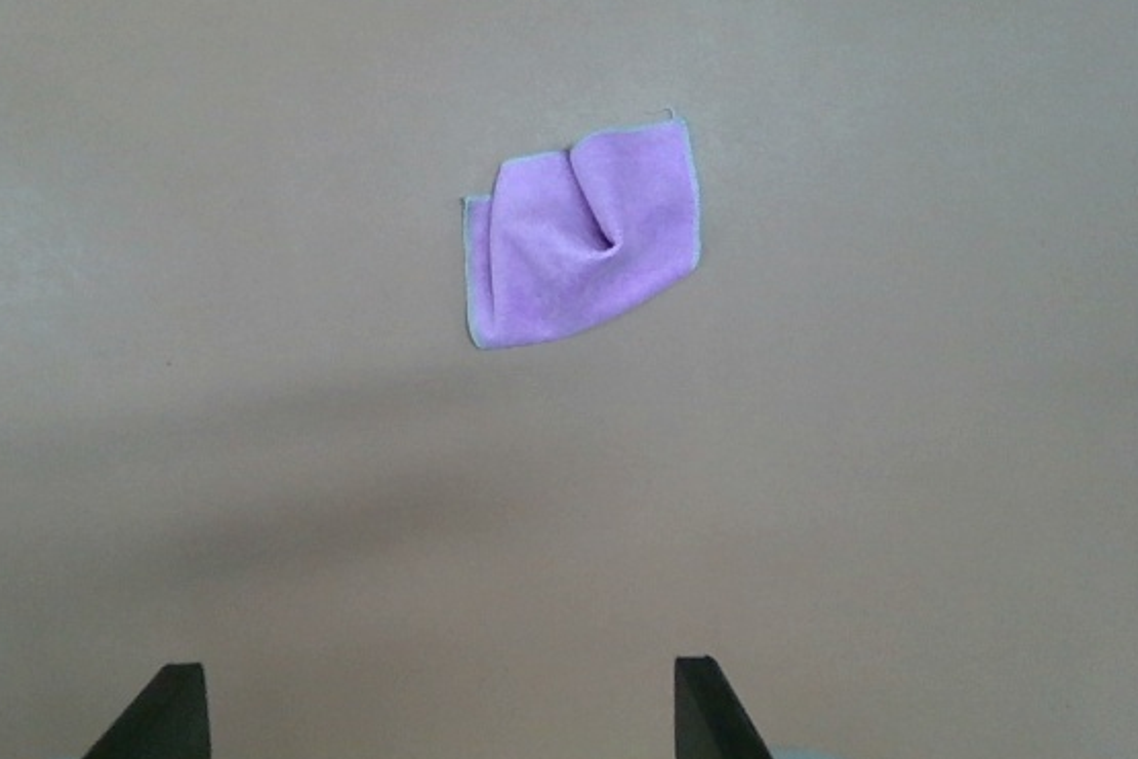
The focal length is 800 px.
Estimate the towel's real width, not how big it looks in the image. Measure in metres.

0.18 meters

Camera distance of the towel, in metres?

0.58 meters

